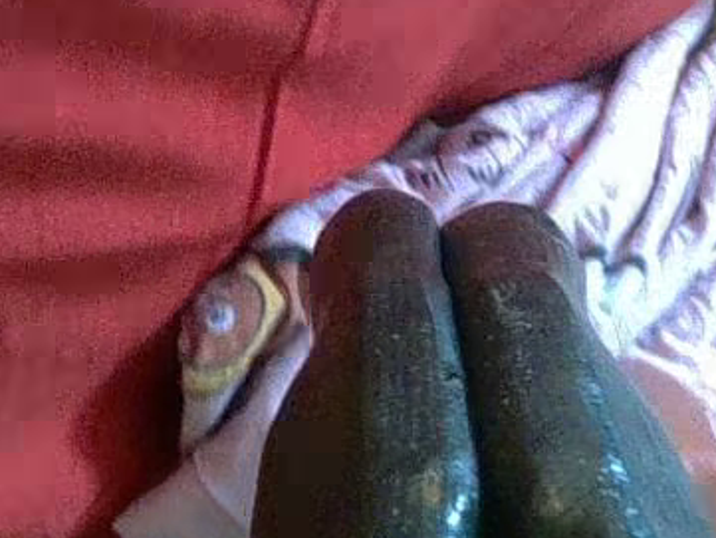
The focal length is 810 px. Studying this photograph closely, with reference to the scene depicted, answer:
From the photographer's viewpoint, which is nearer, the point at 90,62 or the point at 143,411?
the point at 90,62

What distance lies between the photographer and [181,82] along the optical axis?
20.1 centimetres

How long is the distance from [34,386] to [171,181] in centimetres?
9.4

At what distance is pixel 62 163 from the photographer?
19.1 cm

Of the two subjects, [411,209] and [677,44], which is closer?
[411,209]

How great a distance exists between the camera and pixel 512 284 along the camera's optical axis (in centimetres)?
7.3

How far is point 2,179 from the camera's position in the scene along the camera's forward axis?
179 millimetres

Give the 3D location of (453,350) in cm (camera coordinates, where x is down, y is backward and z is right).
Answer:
(0.7, -6.8, 0.8)

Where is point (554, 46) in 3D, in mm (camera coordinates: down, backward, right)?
(-135, -474, 119)

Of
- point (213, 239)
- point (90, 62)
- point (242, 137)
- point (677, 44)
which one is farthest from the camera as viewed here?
point (677, 44)

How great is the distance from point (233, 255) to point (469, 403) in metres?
0.314

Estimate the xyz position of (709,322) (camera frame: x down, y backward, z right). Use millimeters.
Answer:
(31, -463, 203)

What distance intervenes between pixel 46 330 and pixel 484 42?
257 mm

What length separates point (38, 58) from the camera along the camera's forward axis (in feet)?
0.525

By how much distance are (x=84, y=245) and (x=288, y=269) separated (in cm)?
15.0

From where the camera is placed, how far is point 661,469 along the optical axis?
0.193ft

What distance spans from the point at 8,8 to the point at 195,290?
20.7cm

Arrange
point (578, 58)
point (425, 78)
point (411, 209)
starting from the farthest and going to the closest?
point (578, 58)
point (425, 78)
point (411, 209)

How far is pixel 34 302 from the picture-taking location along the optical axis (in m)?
0.233

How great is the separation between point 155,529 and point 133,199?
0.204 metres

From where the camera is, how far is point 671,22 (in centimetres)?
63.0

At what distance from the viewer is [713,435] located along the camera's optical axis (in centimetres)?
39.5

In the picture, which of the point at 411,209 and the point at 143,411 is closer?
the point at 411,209
